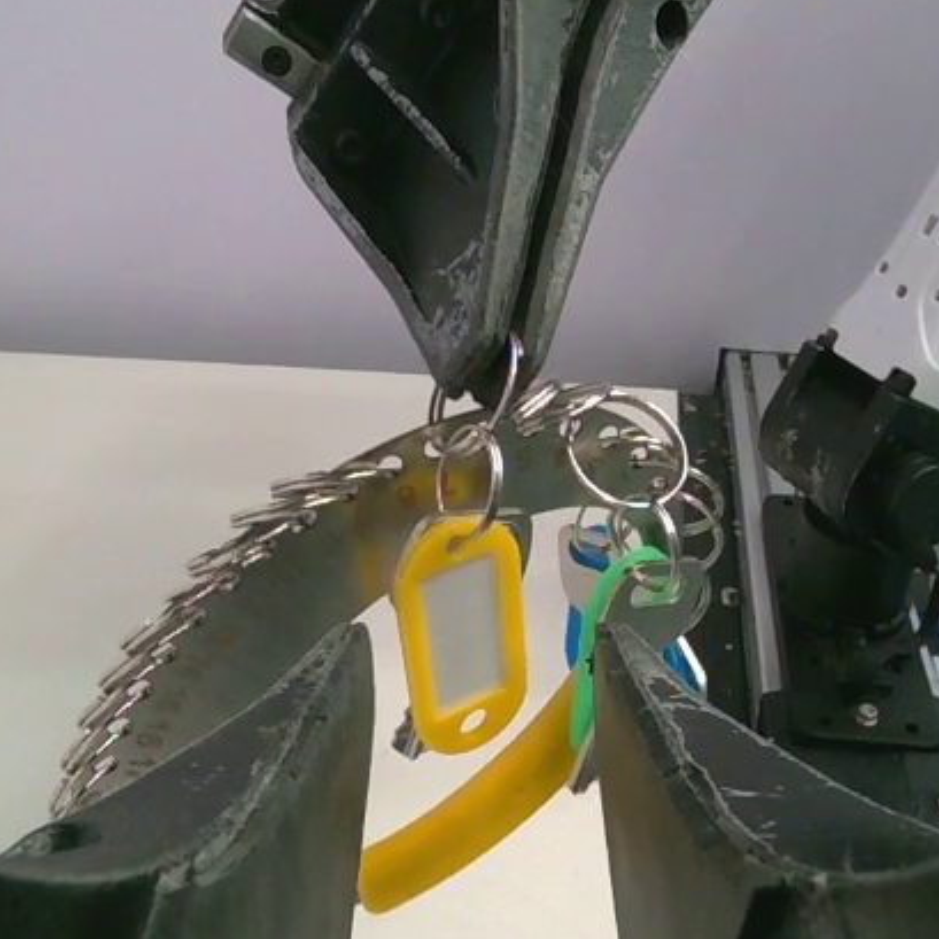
**Width of the yellow tag at (455, 581) please. (in m) Round it. Answer in a sentence.**
The breadth of the yellow tag at (455, 581) is about 0.02 m.

**what is distance of the yellow tag at (455, 581) to the camera
(in m) Round it. Answer in a sentence.**
From the lens, the yellow tag at (455, 581) is about 0.16 m away.

